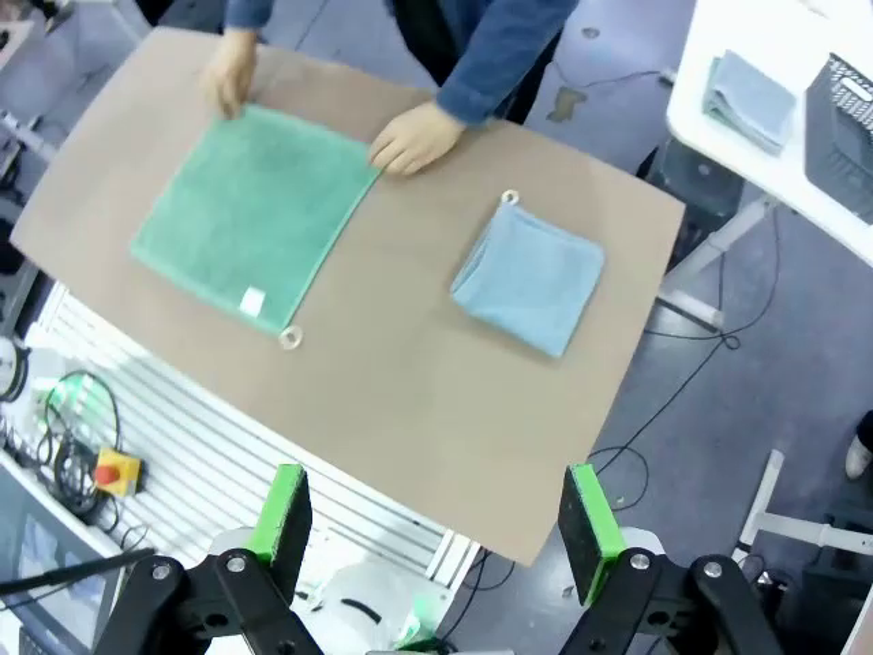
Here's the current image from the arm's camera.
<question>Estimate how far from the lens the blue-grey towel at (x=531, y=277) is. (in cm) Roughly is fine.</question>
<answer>66 cm</answer>
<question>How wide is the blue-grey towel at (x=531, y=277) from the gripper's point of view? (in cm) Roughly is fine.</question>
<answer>17 cm</answer>
